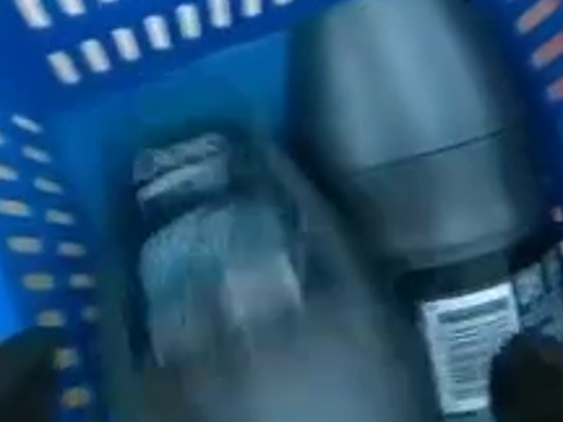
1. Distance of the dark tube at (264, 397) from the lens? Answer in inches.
approximately 5.5 in
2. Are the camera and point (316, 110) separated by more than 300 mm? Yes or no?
no
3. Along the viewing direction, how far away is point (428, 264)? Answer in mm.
approximately 153 mm
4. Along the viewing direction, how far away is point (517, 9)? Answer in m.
approximately 0.158 m
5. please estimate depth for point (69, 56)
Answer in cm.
approximately 16.7 cm
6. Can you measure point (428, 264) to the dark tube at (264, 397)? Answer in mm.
approximately 38 mm
